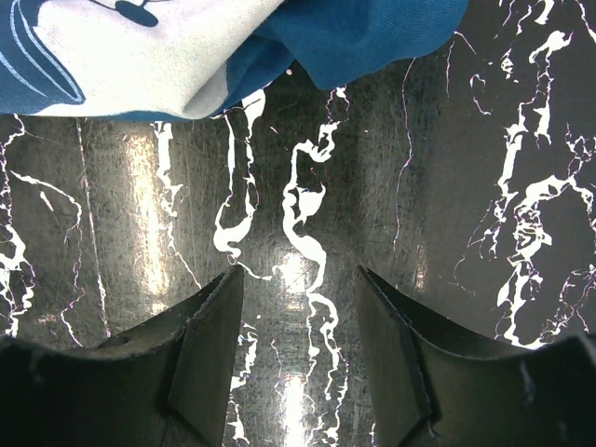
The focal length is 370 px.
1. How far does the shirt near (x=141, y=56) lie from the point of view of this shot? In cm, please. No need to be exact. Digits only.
12
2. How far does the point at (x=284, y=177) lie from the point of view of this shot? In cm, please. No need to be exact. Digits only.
20
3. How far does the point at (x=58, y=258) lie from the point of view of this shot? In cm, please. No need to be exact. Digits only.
21
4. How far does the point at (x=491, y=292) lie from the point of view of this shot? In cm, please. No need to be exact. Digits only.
23
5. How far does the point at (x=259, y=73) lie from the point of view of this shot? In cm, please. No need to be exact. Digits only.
17
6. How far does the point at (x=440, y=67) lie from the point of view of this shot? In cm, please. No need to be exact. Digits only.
19
